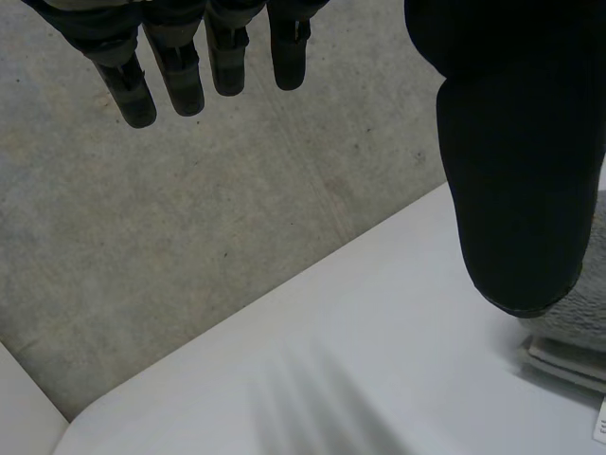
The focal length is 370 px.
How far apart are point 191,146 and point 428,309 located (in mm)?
450

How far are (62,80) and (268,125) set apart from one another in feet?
1.04

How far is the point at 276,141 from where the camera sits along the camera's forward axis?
65.5 cm

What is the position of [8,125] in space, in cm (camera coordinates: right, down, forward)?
(-43.5, -15.5, 54.4)

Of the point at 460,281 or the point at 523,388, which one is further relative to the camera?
the point at 460,281

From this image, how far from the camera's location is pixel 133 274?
616 mm

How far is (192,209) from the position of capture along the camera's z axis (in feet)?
2.07

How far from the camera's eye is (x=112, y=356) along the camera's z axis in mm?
621

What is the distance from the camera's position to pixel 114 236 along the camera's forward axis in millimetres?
601

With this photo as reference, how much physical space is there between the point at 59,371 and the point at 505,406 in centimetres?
65.2

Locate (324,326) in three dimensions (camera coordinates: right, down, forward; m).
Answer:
(0.026, 0.120, 0.467)

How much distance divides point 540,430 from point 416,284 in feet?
0.77

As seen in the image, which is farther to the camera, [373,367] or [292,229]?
[292,229]

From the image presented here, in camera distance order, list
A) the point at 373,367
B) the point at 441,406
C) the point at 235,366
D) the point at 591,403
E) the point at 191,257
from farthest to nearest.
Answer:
1. the point at 191,257
2. the point at 235,366
3. the point at 373,367
4. the point at 441,406
5. the point at 591,403

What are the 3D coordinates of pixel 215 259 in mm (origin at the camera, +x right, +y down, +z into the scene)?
(-155, 50, 650)

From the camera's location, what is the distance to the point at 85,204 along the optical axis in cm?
58.4

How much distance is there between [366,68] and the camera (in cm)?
68.5

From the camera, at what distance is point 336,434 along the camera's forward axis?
29.7cm

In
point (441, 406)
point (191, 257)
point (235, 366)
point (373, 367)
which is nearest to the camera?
point (441, 406)

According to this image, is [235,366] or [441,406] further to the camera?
[235,366]

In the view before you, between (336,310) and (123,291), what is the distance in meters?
0.36

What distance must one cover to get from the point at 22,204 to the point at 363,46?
2.051ft

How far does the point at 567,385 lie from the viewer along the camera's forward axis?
0.786 ft
